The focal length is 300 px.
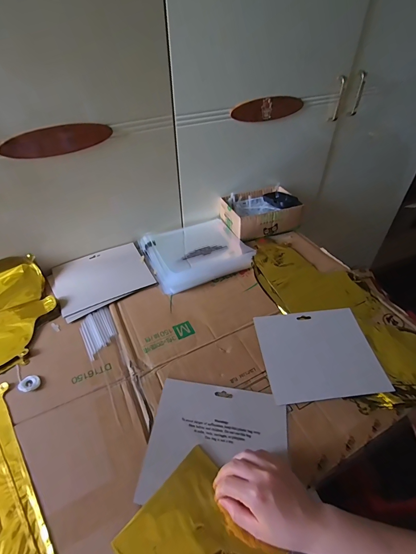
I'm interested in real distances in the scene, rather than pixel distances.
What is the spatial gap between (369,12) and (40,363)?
999 millimetres

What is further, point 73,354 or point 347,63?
point 347,63

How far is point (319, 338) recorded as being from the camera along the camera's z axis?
0.56 m

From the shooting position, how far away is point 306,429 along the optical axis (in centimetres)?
44.9

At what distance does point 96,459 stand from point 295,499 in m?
0.26

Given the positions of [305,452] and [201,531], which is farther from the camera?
[305,452]

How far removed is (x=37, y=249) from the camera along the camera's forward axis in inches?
25.79

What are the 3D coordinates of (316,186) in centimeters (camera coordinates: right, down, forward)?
(34.2, -28.8, 93.1)

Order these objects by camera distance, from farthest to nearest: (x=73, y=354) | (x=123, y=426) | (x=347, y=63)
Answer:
1. (x=347, y=63)
2. (x=73, y=354)
3. (x=123, y=426)

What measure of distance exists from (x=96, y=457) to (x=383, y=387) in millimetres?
452

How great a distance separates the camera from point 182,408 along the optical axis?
464 mm

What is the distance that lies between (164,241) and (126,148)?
0.762 feet

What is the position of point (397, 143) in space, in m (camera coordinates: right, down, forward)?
(0.710, -0.504, 1.106)

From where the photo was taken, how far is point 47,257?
67.5cm

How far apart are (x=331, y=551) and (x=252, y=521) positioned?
3.24 inches

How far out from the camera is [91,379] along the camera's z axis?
496 millimetres

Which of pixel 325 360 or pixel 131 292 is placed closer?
pixel 325 360

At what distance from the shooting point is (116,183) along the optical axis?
0.70 m

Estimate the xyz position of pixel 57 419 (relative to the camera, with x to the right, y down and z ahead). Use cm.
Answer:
(-22.6, 21.2, 45.1)

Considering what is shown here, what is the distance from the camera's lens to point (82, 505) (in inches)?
14.78

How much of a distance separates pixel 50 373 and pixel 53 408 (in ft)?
0.21

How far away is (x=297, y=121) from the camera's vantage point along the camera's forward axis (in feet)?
2.64

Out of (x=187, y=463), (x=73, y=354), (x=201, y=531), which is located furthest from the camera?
(x=73, y=354)
